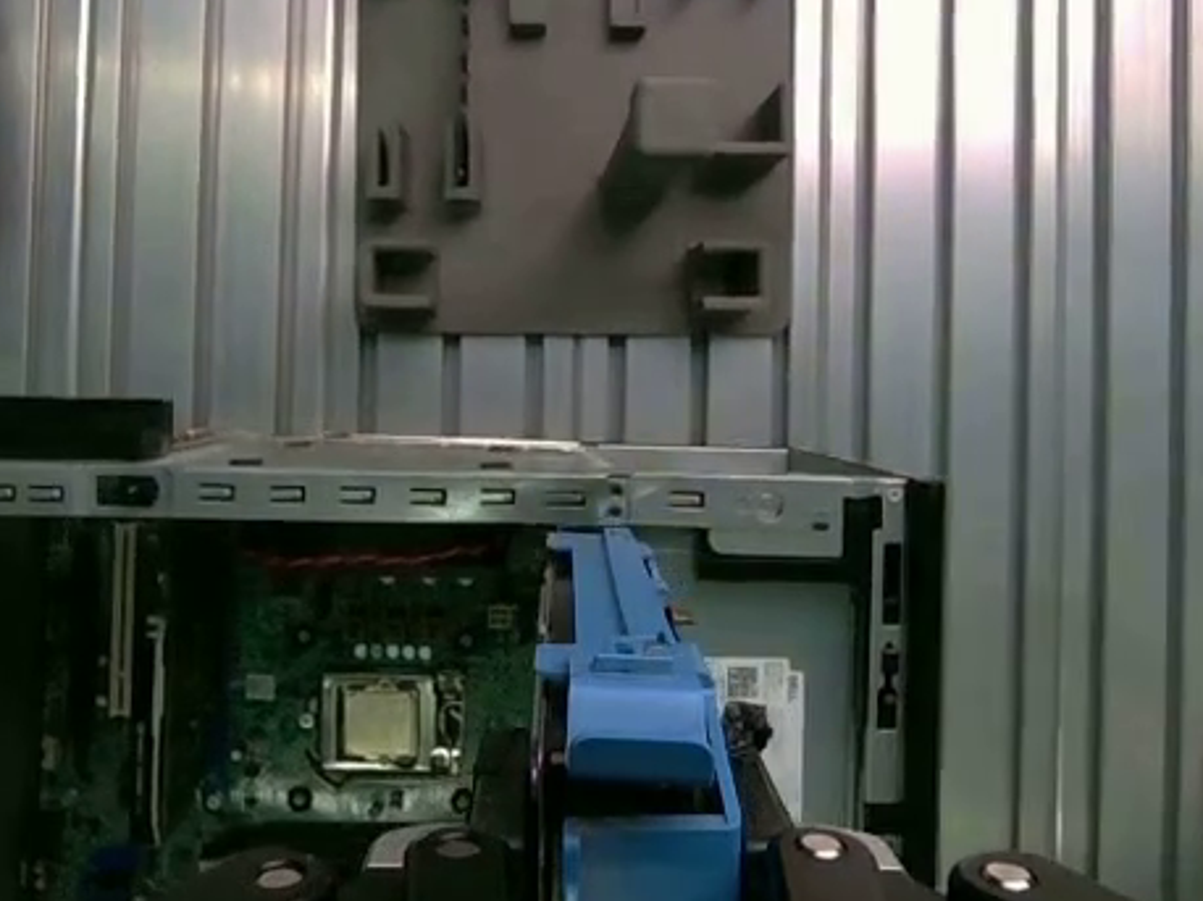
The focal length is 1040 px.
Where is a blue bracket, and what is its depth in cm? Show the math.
Position in the image: (652, 881)
Edge pixels: (566, 763), (723, 749)
Span in the image = √((723 − 566)² + (763 − 749)²) = 158 px
True span ≈ 2.0 cm
Depth = focal length × true span / span in the image = 1040 × 2.0 / 158 = 13.2 cm
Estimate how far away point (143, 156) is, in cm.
49.4
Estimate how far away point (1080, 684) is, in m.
0.507
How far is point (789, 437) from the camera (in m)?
0.502
